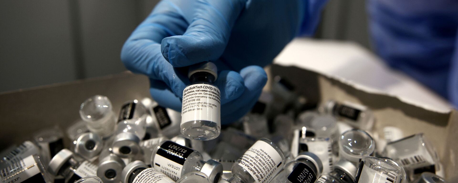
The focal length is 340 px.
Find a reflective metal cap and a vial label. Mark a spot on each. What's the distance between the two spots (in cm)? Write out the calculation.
Reflective metal cap: at (204, 68), depth ≈ 15.0 cm
Vial label: at (201, 103), depth ≈ 13.3 cm
Difference across the image ≈ 1.5 cm
Depth difference = 15.0 − 13.3 = 1.7 cm
Straight-line distance = √(difference across the image² + depth difference²) = √(1.5² + 1.7²) = 2.3 cm
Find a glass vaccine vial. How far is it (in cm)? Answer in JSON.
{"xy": [201, 104], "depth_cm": 13.3}
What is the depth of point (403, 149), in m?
0.184
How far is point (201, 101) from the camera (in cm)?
13.4
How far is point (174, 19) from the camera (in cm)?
19.1
